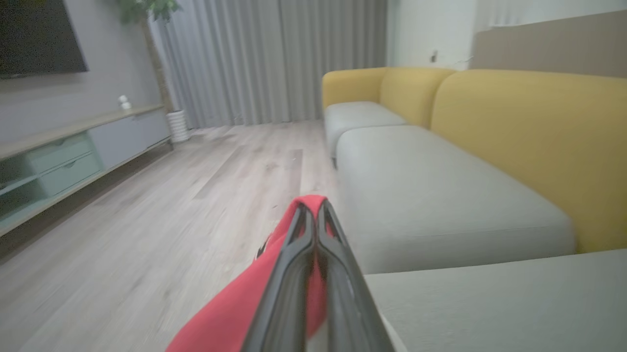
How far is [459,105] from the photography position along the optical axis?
1.232 metres

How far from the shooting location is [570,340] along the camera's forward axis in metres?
0.313

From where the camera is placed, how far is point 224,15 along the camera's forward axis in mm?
3050

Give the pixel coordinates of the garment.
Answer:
[229,318]

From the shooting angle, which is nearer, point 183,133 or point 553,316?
point 553,316

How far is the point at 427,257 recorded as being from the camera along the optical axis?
0.621 m

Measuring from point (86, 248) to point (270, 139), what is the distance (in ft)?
6.597

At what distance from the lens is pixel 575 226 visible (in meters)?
0.653

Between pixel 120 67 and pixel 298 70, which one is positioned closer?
pixel 120 67

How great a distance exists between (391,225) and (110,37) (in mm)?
3234

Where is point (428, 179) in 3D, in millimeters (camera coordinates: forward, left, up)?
(836, -405, 25)

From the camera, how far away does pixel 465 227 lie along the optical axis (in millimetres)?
631

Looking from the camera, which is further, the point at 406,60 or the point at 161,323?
the point at 406,60

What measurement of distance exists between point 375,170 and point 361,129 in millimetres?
662

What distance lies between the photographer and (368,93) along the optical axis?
2.665 meters

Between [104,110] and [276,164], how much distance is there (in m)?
1.776

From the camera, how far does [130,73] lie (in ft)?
8.441

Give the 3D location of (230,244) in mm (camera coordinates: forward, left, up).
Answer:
(1170, 406, -287)
